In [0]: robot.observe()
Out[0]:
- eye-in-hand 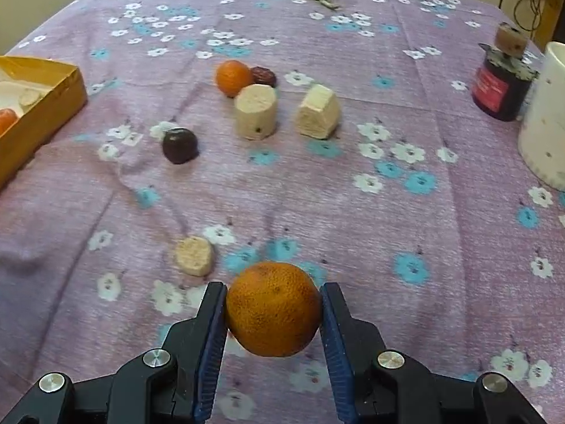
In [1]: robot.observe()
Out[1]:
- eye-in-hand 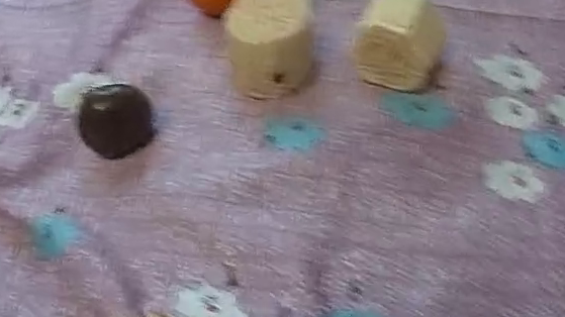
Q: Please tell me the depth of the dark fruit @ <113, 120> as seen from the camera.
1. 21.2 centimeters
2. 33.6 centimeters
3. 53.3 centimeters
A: 1
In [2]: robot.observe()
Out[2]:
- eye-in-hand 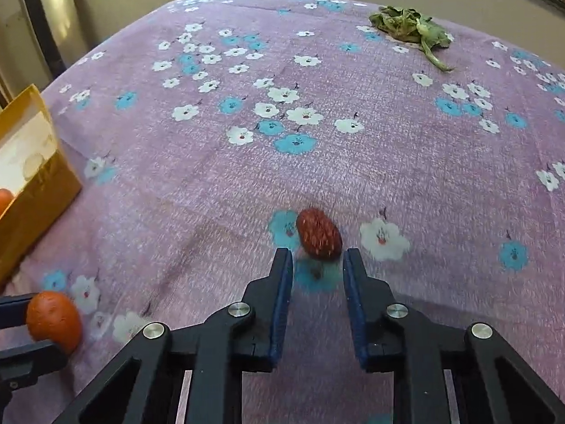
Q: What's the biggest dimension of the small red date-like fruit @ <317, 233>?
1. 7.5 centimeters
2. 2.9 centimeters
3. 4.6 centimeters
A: 2
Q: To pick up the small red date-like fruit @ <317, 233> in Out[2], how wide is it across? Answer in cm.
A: 2.0 centimeters
